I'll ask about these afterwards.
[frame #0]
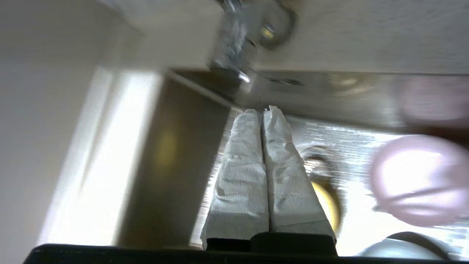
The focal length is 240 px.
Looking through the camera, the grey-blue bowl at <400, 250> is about 12.6 inches away.
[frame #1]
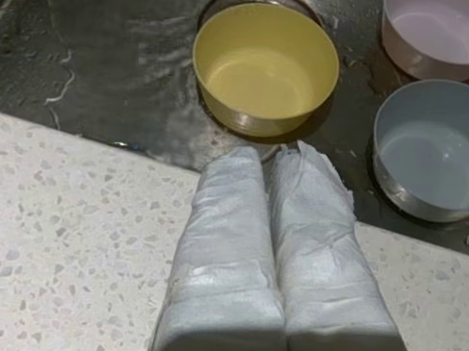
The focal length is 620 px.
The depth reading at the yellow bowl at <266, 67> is 22.3 inches.
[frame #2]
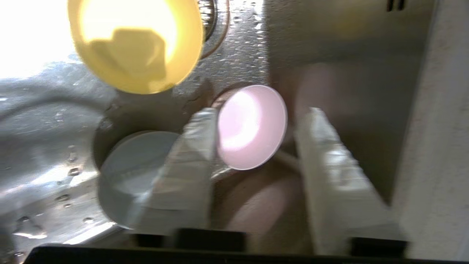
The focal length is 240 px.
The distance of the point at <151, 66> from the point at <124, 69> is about 1.2 inches.
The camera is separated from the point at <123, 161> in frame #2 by 11.3 inches.
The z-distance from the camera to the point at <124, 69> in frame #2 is 10.2 inches.
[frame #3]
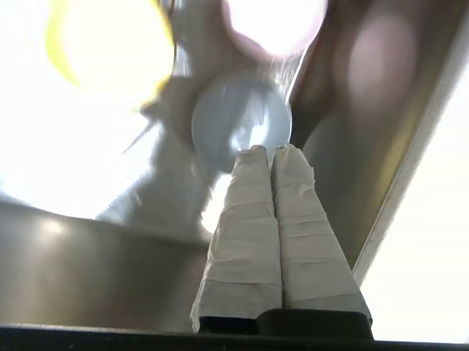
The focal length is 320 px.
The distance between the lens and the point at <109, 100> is 14.3 inches.
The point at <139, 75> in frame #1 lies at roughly 22.1 inches from the camera.
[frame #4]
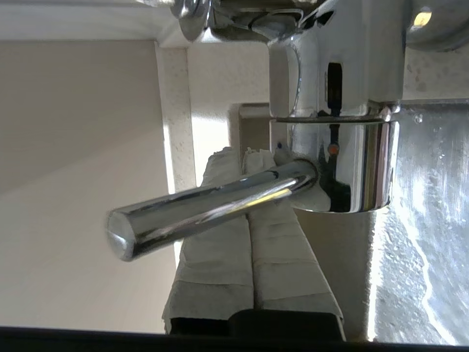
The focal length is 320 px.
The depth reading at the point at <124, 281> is 24.3 inches.
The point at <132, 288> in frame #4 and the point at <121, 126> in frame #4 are 13.0 inches apart.
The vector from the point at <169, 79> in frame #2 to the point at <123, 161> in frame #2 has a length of 4.5 inches.
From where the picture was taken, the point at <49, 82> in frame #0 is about 20.6 inches away.
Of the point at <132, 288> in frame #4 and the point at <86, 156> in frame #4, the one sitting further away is the point at <132, 288> in frame #4.
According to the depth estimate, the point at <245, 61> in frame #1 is 22.4 inches from the camera.
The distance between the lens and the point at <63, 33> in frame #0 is 20.3 inches.
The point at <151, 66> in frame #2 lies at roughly 10.9 inches from the camera.
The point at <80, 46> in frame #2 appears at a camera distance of 8.9 inches.
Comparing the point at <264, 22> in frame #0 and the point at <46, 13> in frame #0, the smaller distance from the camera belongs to the point at <264, 22> in frame #0.
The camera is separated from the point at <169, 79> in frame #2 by 11.0 inches.
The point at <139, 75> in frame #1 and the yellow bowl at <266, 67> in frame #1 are 4.5 inches apart.
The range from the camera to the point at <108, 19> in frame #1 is 23.2 inches.
